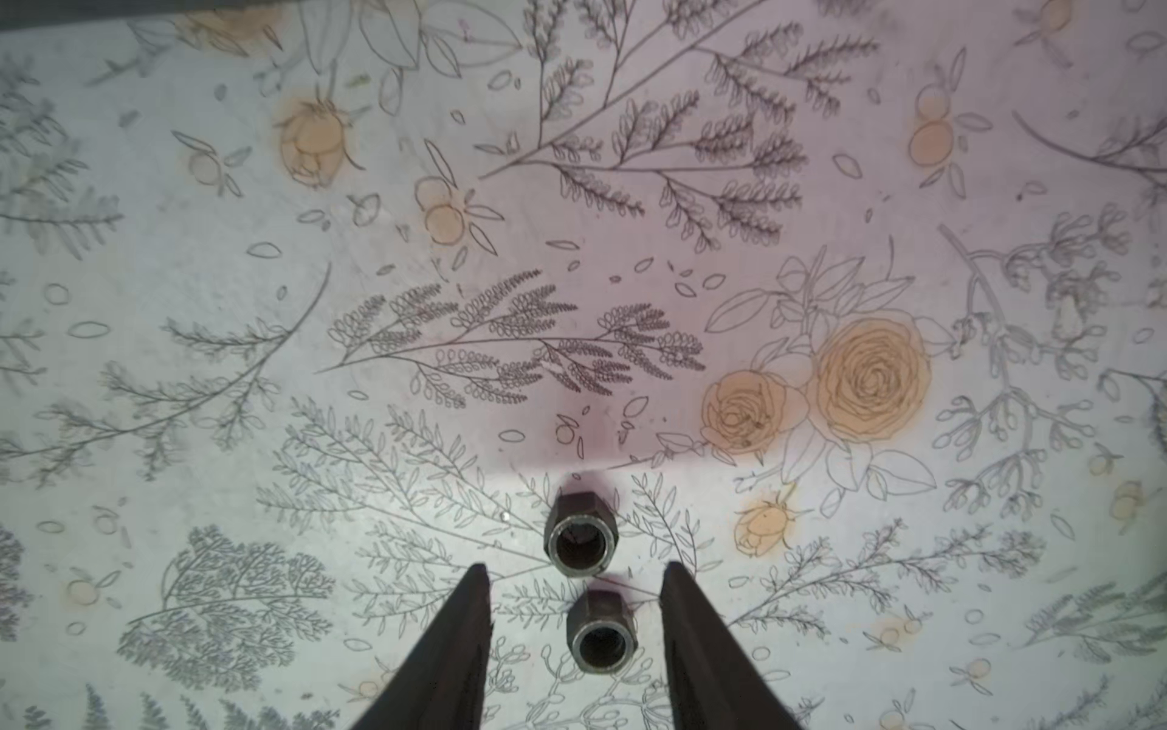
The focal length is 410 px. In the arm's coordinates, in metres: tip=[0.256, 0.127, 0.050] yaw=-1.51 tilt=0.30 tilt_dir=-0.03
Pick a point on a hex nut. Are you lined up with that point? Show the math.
Hex nut: pixel (581, 536)
Going straight down, the gripper lands at: (570, 519)
Offset right in the picture ≈ 0.004 m
Offset up in the picture ≈ -0.010 m
Picture right, in the arm's axes = (cos(yaw), sin(yaw)) = (cos(-1.51), sin(-1.51)) = (0.061, -0.998)
Picture up, in the arm's axes = (-sin(yaw), cos(yaw)) = (0.998, 0.061)
Move = offset right × picture right + offset up × picture up = 0.004 × (0.061, -0.998) + (-0.010) × (0.998, 0.061) = (-0.010, -0.005) m
Target = tip + move = (0.256, 0.127) + (-0.010, -0.005) = (0.246, 0.122) m
Distance to move = √((-0.010)² + (-0.005)²) = 0.011 m
Lined up (within 0.02 m)? 0.011 < 0.02, so yes
